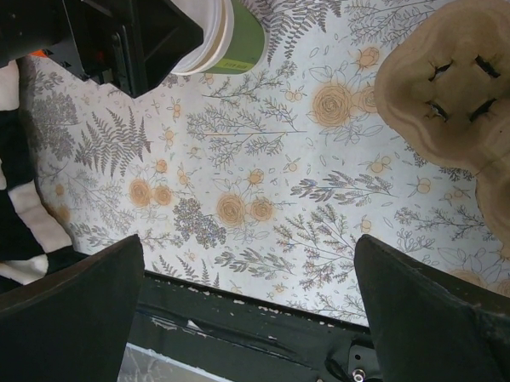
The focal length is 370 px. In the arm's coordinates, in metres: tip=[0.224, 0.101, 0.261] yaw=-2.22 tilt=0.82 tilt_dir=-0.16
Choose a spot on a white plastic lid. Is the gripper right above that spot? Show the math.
White plastic lid: pixel (195, 4)
Going straight down, the gripper lands at: (367, 174)
Gap right in the picture ≈ -0.116 m
Gap up in the picture ≈ 0.145 m
Picture right, in the arm's axes = (cos(yaw), sin(yaw)) = (cos(-2.22), sin(-2.22)) = (-0.605, -0.797)
Picture up, in the arm's axes = (-sin(yaw), cos(yaw)) = (0.797, -0.605)
Move = gap right · picture right + gap up · picture up = -0.116 · (-0.605, -0.797) + 0.145 · (0.797, -0.605) = (0.186, 0.005) m
New position = tip + move = (0.224, 0.101) + (0.186, 0.005) = (0.410, 0.106) m
Length of the move = √(0.186² + 0.005²) = 0.186 m
Lined up (within 0.02 m)? 0.186 ≥ 0.02, so no
